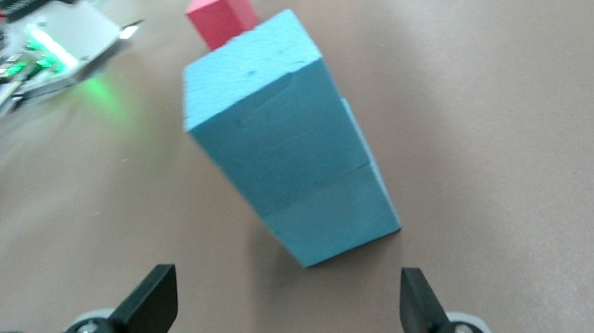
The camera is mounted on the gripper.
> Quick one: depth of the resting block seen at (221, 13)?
About 46.6 cm.
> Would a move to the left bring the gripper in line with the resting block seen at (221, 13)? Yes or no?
Yes.
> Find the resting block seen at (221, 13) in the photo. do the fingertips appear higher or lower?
Lower.
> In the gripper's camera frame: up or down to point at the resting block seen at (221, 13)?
Up.
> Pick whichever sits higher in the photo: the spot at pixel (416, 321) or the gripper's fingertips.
The gripper's fingertips.
